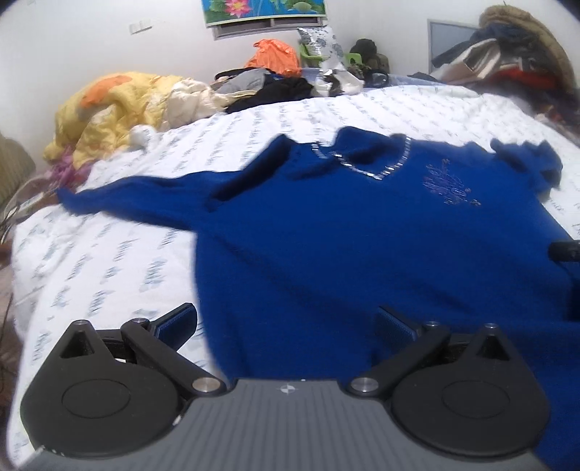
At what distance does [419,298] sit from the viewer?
0.581 feet

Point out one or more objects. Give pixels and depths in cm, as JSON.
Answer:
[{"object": "dark blue sweater", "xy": [362, 246], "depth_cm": 22.5}, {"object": "white printed bedsheet", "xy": [108, 261], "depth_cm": 26.7}]

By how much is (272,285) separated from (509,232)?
240mm

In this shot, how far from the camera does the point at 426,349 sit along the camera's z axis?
0.073 m

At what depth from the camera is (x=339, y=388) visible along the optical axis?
0.192 ft

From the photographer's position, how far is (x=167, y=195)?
0.349 m

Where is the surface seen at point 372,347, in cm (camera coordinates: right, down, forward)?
(5.6, 6.8, 15.8)

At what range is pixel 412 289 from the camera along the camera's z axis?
0.184m

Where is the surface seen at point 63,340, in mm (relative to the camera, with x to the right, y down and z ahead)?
(-78, 34, 66)

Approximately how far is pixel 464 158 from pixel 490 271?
229mm

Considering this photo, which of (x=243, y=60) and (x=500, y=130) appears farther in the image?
(x=243, y=60)

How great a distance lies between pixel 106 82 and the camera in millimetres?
625

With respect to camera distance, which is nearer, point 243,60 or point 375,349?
point 375,349

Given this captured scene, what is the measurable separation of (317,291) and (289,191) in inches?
5.63

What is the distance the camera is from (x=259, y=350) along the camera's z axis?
0.167 meters

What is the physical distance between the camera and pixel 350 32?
6.961 feet

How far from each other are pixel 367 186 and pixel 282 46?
1.523 m
